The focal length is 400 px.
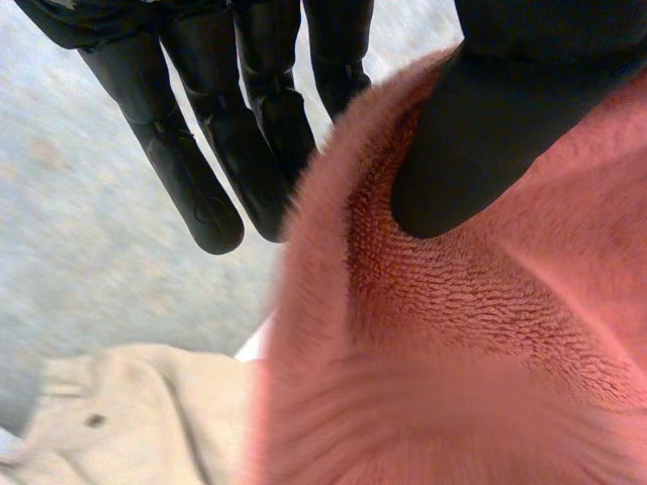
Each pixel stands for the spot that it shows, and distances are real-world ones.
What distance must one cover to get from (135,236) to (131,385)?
22.2 cm

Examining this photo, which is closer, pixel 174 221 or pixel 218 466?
pixel 218 466

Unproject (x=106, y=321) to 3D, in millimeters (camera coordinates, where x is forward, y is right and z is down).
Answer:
(590, -326, 114)

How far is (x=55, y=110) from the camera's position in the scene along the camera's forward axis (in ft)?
1.789

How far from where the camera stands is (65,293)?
568 millimetres

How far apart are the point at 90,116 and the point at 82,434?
0.418 metres

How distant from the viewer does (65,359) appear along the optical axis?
57.5 cm

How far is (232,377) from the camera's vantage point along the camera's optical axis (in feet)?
1.225

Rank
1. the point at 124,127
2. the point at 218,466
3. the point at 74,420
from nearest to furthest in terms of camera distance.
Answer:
the point at 218,466 → the point at 74,420 → the point at 124,127

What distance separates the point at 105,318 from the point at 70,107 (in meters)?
0.307

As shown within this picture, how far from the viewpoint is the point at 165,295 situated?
61.5 cm

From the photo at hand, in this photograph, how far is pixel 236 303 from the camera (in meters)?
0.655

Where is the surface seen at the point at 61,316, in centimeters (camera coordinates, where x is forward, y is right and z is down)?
(56.9, -38.1, 10.3)

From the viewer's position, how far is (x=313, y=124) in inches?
26.60

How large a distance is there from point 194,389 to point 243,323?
270mm

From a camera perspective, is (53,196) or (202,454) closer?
(202,454)

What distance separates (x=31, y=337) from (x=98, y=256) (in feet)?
0.475

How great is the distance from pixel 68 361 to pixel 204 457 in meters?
0.369

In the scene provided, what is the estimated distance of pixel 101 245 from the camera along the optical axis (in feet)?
1.899

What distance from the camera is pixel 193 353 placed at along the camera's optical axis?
0.472 m

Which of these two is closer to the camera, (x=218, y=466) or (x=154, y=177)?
(x=218, y=466)

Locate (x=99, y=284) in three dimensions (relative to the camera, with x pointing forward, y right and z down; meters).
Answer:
(0.583, -0.332, 0.057)

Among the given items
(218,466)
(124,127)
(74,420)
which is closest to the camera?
(218,466)
